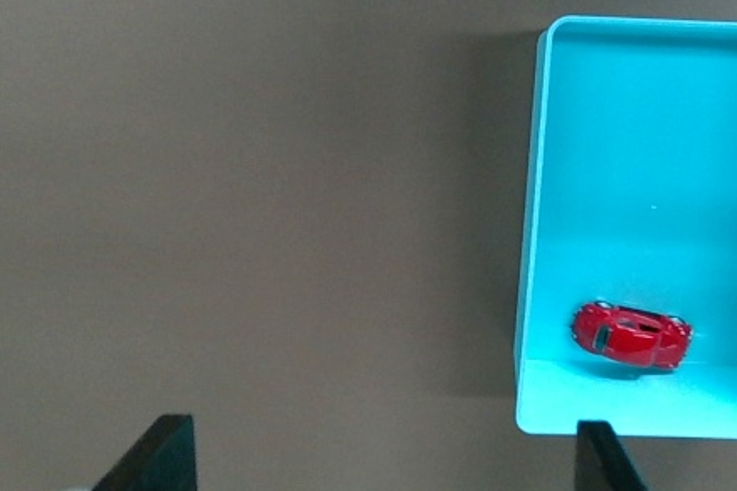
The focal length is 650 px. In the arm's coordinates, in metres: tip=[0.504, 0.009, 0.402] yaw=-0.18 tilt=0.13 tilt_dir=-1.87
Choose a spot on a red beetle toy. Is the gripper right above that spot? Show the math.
Red beetle toy: pixel (633, 337)
Spot straight below the gripper: (422, 155)
Error right in the image: about 0.177 m
Error up in the image: about -0.151 m
Image right, in the arm's axes = (cos(yaw), sin(yaw)) = (cos(-0.18), sin(-0.18)) = (0.984, -0.179)
Image up, in the arm's axes = (-sin(yaw), cos(yaw)) = (0.179, 0.984)
Move = error right * image right + error up * image up = 0.177 * (0.984, -0.179) + (-0.151) * (0.179, 0.984) = (0.147, -0.180) m
Goal = tip + move = (0.504, 0.009) + (0.147, -0.180) = (0.651, -0.171) m
Distance to move = sqrt(0.147^2 + (-0.180)^2) = 0.232 m
Lined up (within 0.02 m)? 0.232 >= 0.02, so no
